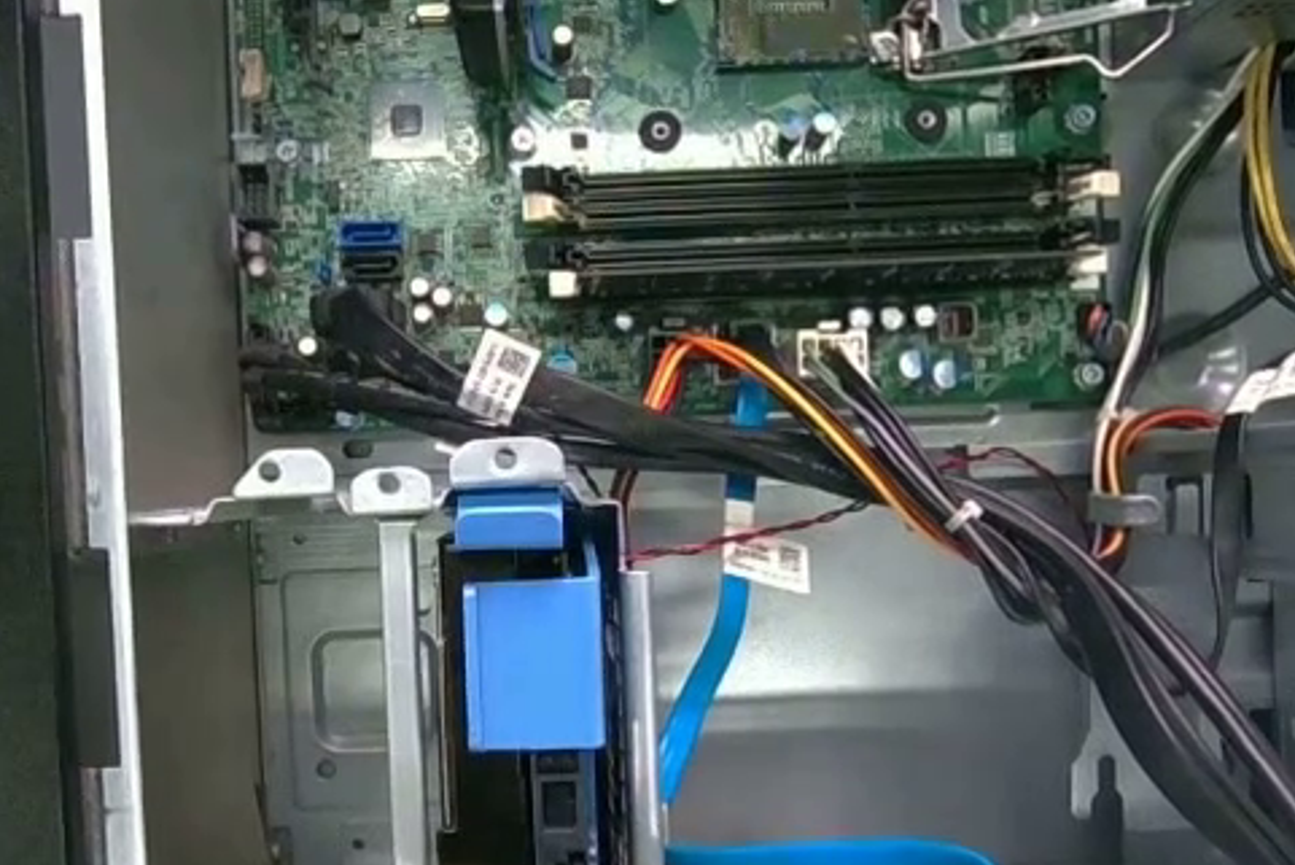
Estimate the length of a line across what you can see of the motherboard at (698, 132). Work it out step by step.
Real size ≈ 24.5 cm
Edges: (235, 132), (1102, 132)
Size in pixels = 1102 − 235 = 867 px
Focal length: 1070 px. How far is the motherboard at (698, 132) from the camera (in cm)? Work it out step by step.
Distance = focal length × real size / size in pixels = 1070 × 24.5 / 867 = 30.2 cm
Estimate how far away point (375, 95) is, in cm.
30.1
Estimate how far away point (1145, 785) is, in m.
0.262
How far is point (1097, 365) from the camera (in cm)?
29.9
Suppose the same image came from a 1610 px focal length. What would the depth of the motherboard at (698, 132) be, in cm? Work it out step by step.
Distance = focal length × real size / size in pixels = 1610 × 24.5 / 867 = 45.5 cm
